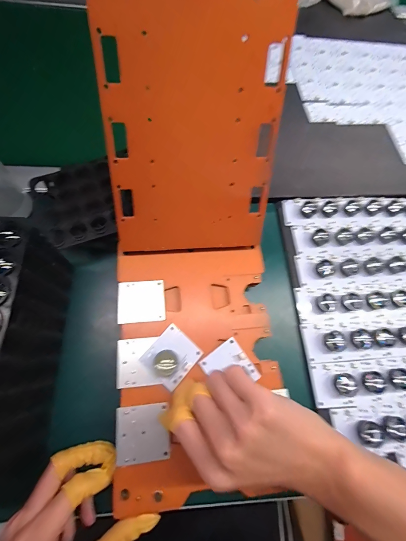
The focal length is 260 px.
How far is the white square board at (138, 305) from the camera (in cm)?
28.4
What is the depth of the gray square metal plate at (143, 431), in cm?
23.8
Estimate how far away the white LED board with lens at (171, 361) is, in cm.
26.0
